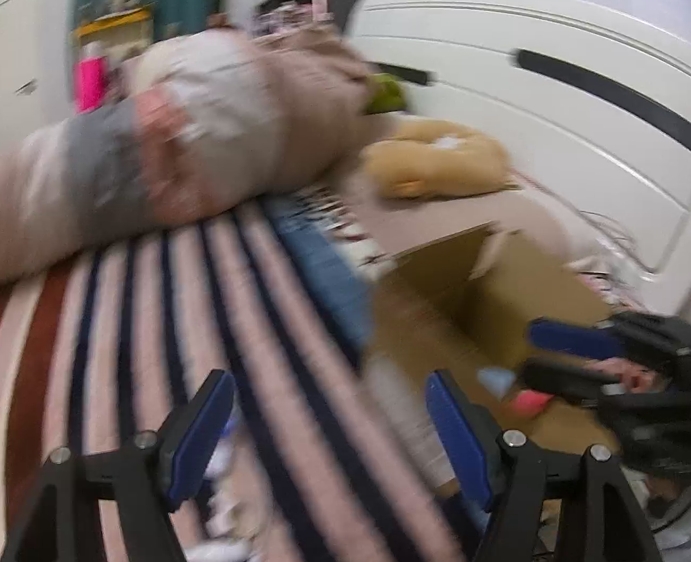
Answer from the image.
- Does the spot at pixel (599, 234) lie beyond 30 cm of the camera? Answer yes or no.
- Yes.
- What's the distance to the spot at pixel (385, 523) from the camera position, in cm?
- It's roughly 22.5 cm from the lens.
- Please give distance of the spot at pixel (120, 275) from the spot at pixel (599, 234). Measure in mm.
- 906 mm or so.
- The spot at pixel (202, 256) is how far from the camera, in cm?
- 49.6 cm.
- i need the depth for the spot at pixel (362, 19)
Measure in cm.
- Around 105.1 cm.
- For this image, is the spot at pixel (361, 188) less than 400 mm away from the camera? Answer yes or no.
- No.
